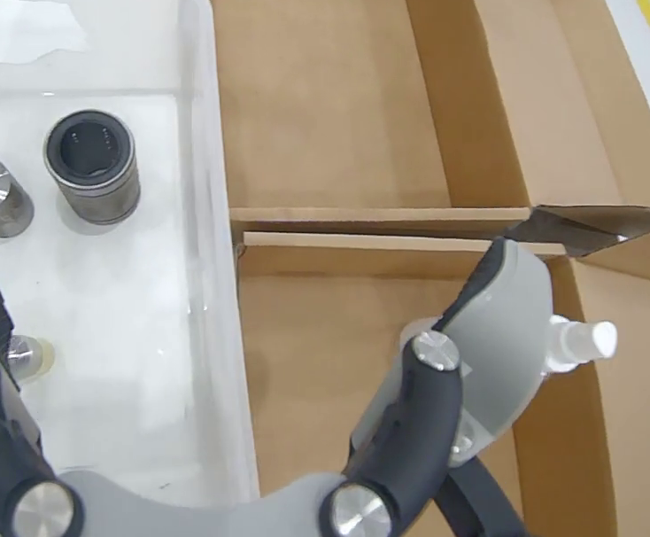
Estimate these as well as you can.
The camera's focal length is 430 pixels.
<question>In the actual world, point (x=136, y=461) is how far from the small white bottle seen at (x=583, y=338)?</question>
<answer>approximately 0.249 m</answer>
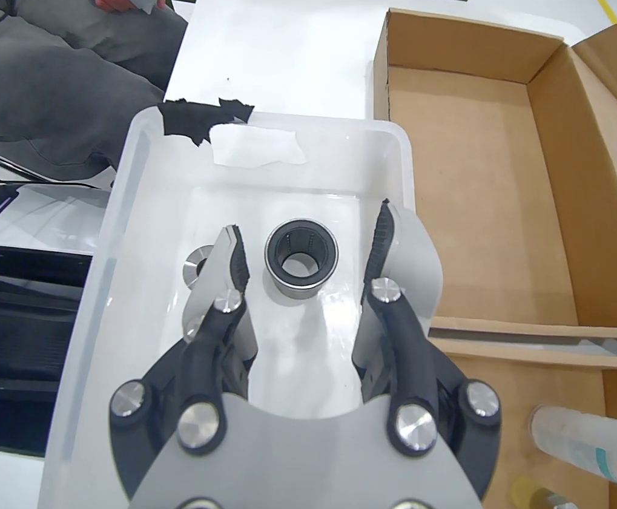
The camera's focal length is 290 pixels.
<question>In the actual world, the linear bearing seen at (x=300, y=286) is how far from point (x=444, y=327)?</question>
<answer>approximately 0.102 m</answer>
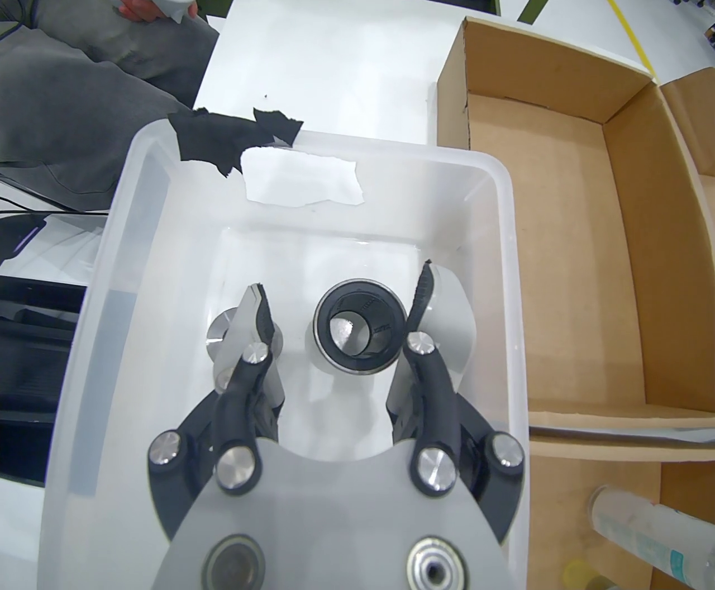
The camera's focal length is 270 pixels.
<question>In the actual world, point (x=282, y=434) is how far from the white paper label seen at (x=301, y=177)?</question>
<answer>approximately 0.177 m</answer>
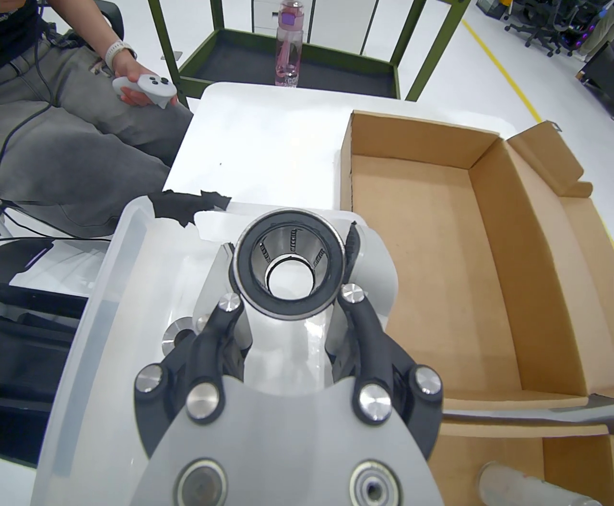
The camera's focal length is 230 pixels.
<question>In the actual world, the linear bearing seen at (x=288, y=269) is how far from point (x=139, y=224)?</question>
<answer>approximately 0.151 m</answer>
